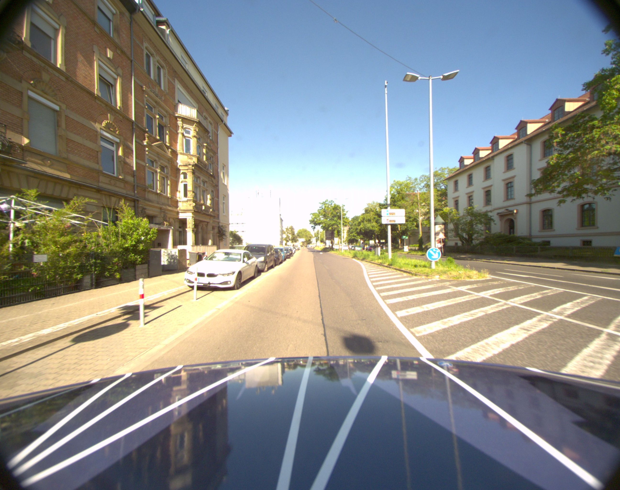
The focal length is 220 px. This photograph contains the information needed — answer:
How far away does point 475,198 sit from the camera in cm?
3439

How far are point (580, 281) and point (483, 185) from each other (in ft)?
96.7

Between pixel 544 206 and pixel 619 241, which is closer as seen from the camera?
pixel 619 241

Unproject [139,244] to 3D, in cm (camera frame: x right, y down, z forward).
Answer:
(-713, -14, 904)

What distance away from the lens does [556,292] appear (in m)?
6.89

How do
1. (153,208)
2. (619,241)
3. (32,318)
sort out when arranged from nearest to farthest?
(32,318), (153,208), (619,241)

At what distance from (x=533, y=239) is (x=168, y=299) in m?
35.6

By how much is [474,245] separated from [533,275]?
21.4 m

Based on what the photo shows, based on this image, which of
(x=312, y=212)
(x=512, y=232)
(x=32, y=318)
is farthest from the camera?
(x=312, y=212)

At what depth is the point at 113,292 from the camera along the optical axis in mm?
7498

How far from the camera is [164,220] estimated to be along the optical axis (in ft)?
50.2

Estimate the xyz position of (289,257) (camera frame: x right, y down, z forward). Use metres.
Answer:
(-2.67, 1.26, 27.24)

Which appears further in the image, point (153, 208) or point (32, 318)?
point (153, 208)

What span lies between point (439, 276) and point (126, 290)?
1224 centimetres

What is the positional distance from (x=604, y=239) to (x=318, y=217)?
37.0m

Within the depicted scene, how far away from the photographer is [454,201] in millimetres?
39382

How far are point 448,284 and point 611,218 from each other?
23.3 meters

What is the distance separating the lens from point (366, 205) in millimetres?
69334

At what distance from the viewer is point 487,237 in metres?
27.2

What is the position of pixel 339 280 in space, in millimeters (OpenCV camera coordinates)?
(1305, 1548, 10181)

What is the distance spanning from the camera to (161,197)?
607 inches

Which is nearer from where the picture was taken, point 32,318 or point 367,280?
point 32,318

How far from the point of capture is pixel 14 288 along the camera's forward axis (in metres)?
5.60
